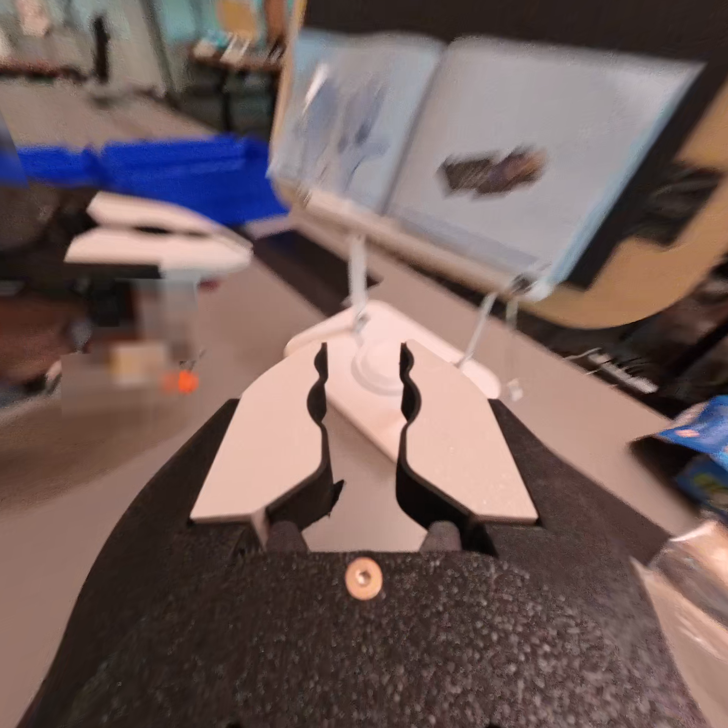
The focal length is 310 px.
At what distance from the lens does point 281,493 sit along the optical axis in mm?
66

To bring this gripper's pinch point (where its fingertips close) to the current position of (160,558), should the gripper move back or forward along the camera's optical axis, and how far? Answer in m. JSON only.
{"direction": "back", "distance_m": 0.089}

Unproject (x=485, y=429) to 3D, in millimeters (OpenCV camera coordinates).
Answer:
(33, 18, 83)

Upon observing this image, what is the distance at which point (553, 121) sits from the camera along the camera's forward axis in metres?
0.170

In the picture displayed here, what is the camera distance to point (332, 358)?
14.50 inches

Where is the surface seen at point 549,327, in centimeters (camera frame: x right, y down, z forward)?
(101.8, -20.3, 167.5)

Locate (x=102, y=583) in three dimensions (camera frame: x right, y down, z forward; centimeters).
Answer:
(-4.5, 3.7, 5.2)

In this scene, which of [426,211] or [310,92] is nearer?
[426,211]

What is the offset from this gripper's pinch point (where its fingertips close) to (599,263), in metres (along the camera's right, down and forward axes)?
(0.140, -0.051, 0.038)

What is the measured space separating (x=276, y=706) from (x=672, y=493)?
0.398 meters

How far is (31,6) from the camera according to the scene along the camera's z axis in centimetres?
289.0

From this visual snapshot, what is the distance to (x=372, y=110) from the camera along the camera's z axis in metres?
0.225

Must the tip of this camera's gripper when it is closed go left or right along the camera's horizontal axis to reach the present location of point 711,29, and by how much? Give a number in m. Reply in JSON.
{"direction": "right", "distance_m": 0.160}

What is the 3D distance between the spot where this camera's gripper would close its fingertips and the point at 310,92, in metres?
0.242

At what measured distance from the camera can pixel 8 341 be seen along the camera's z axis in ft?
0.594

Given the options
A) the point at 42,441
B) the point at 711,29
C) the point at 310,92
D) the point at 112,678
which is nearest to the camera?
the point at 112,678

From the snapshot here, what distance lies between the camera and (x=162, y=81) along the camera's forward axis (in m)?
4.161

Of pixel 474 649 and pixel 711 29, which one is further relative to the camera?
pixel 711 29

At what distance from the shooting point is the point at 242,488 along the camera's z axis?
0.067 meters

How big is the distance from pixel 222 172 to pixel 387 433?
52.8 centimetres

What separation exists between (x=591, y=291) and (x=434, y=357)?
0.141m

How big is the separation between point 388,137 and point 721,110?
0.580 ft

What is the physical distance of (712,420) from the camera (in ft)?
0.988

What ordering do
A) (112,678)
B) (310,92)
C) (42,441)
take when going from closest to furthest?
(112,678) < (310,92) < (42,441)

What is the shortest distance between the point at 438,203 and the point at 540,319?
1781mm

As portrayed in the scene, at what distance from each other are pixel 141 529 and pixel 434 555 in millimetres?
56
